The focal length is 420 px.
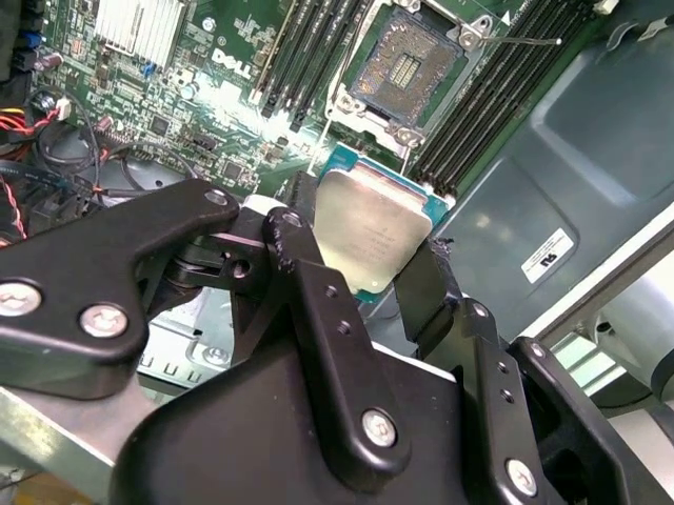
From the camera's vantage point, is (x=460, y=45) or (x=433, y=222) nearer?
(x=433, y=222)

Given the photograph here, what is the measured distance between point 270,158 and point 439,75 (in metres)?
0.130

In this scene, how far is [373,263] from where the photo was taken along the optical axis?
0.154 metres

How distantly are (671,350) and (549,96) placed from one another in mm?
216

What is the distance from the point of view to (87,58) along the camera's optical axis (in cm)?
26.7

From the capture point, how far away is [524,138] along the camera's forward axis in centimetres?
28.1

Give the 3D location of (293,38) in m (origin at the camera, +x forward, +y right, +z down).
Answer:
(0.258, -0.026, -0.132)

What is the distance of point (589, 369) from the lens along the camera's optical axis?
466 mm

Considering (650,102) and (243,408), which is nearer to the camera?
(243,408)

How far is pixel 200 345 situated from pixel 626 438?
1.036 feet

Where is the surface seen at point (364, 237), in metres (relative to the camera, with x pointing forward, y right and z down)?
(0.148, 0.010, -0.005)

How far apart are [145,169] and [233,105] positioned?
3.72 inches

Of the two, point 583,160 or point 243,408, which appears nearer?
point 243,408

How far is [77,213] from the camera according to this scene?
260 mm

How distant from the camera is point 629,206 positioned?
187mm

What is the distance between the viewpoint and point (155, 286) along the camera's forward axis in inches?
3.64

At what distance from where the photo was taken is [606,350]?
39.9cm

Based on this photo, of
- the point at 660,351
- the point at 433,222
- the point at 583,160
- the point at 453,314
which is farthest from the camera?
the point at 660,351

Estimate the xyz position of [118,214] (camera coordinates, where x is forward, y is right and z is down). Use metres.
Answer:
(0.081, -0.042, -0.007)

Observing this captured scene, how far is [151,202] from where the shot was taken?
8.9 centimetres

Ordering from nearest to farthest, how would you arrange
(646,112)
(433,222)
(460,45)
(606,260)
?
1. (433,222)
2. (606,260)
3. (646,112)
4. (460,45)

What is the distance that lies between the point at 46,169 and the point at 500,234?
1.019ft

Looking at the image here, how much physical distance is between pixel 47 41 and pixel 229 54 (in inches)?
4.50
